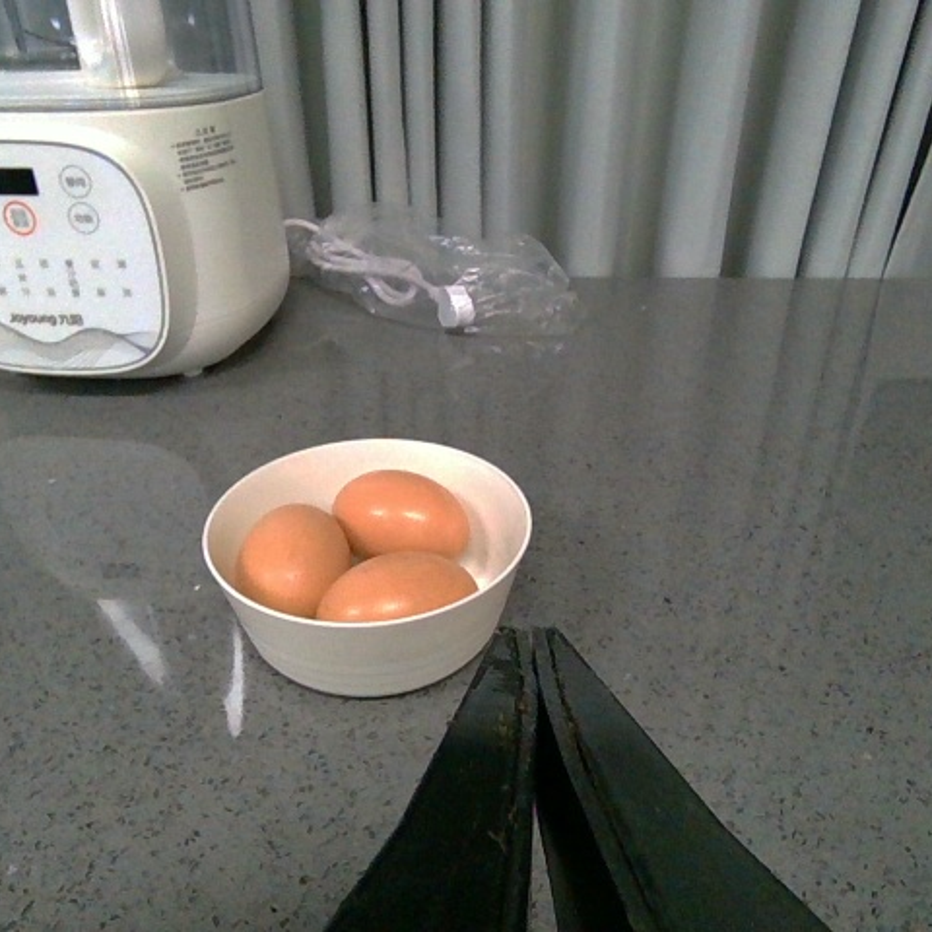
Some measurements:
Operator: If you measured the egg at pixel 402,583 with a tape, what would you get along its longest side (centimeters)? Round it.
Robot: 5 centimeters
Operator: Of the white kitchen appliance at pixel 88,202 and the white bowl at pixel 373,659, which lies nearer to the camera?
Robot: the white bowl
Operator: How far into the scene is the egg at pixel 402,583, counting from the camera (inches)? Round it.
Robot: 10 inches
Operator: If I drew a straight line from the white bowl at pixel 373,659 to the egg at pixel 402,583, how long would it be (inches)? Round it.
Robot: 1 inch
